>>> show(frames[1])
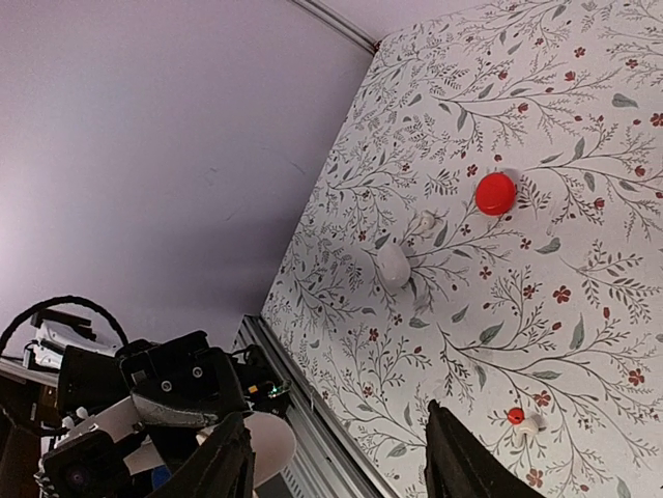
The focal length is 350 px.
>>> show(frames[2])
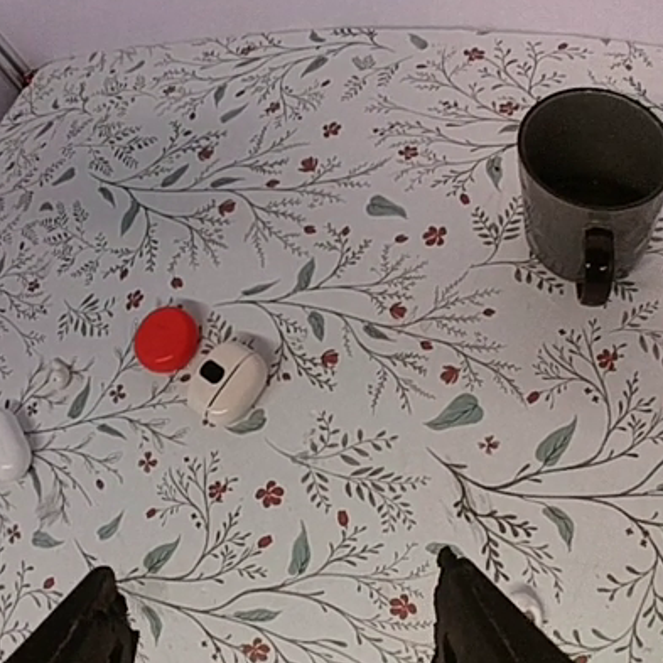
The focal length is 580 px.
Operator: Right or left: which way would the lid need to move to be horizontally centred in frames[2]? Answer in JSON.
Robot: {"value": "right"}
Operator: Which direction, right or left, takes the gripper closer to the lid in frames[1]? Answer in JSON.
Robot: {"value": "right"}
